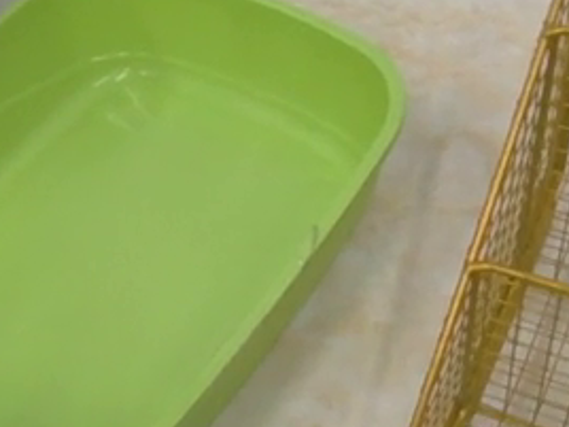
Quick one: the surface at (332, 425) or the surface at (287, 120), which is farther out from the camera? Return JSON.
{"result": "surface at (287, 120)"}
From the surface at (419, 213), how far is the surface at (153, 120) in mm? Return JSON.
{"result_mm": 192}
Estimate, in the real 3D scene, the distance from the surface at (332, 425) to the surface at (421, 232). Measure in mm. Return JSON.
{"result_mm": 133}
